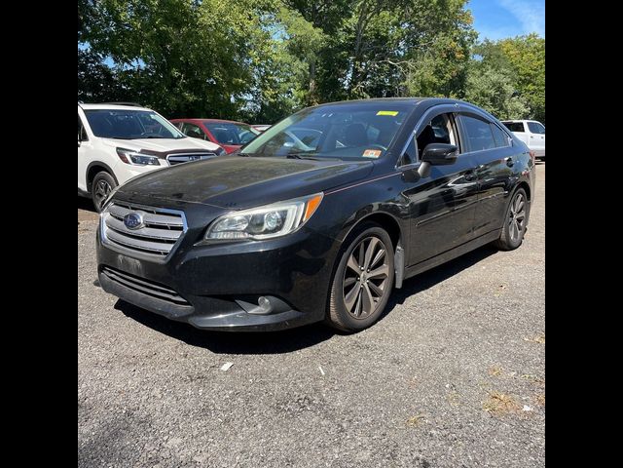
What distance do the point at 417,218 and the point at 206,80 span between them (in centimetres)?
1622

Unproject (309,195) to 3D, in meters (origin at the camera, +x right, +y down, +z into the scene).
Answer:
(-0.01, -0.24, 2.95)

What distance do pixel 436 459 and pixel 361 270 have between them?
4.66 ft

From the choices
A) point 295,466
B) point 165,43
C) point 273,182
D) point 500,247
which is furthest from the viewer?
point 165,43

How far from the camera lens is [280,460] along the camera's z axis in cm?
210

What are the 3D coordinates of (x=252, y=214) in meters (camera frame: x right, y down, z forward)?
(-0.34, -0.12, 2.80)

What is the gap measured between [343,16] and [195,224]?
33771 mm

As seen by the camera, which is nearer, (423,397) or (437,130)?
(423,397)

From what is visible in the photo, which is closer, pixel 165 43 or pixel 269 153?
pixel 269 153

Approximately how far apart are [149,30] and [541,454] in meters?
17.2

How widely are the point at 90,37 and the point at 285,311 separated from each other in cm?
1671

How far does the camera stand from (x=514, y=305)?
13.1ft

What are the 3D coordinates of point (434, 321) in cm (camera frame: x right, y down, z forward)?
(93, 66, 360)

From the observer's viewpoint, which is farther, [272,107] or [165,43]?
[272,107]

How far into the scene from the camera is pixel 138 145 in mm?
7102

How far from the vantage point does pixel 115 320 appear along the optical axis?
3.56 m

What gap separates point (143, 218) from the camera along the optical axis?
3.04 m

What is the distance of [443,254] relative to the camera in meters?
4.13

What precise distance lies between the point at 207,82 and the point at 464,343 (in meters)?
17.0

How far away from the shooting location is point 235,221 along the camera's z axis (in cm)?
279

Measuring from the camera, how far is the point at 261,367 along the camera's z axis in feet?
9.51

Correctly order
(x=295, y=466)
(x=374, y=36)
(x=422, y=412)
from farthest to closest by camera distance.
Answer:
(x=374, y=36) > (x=422, y=412) > (x=295, y=466)

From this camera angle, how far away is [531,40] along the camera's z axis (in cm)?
5291
